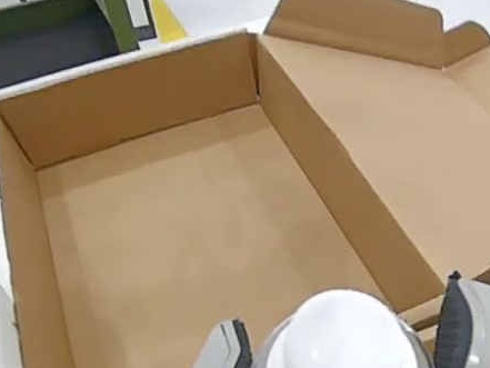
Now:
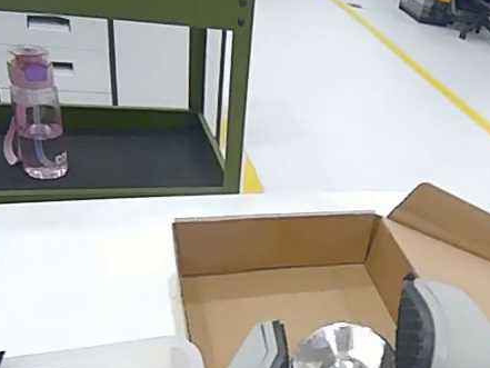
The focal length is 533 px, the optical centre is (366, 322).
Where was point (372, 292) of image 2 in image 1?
[270, 134]
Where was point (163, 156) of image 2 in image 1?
[64, 51]
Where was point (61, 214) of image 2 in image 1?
out of view
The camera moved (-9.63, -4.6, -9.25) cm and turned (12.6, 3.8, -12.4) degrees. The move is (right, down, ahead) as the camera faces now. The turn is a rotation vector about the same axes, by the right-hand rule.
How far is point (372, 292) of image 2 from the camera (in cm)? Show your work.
Match in image 1: (270, 134)
Lens distortion: small
With the camera's turn undone = (270, 134) rotated by (-12.6, -3.8, 12.4) degrees = (268, 237)
Parallax in x = 268 − 372 = -104 px
Pixels from centre = 268 − 366 = -98 px
Depth = (focal length × move right − pixels from centre × move ahead) / parallax = (533 × (-9.63) − (-98) × (-9.25)) / (-104) = (-5132.79 − 906.5) / (-104) = -6039.29 / (-104) = 58.1 cm
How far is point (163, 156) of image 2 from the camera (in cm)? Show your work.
Match in image 1: (64, 51)
Lens distortion: too large to triangulate
Estimated depth ≈ 106.6 cm
